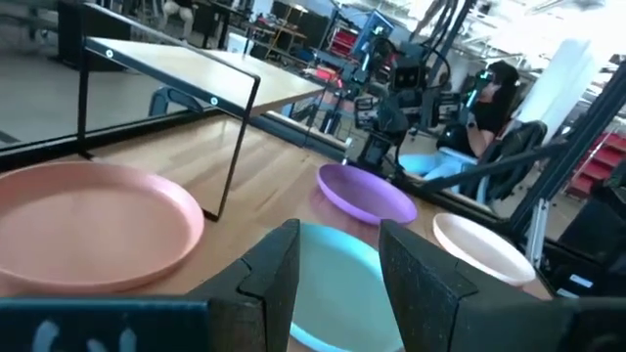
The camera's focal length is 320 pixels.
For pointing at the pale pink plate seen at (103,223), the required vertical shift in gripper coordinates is down.
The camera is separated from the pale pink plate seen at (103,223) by 31.5 centimetres.
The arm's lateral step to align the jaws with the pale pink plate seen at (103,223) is 22.3 centimetres left.
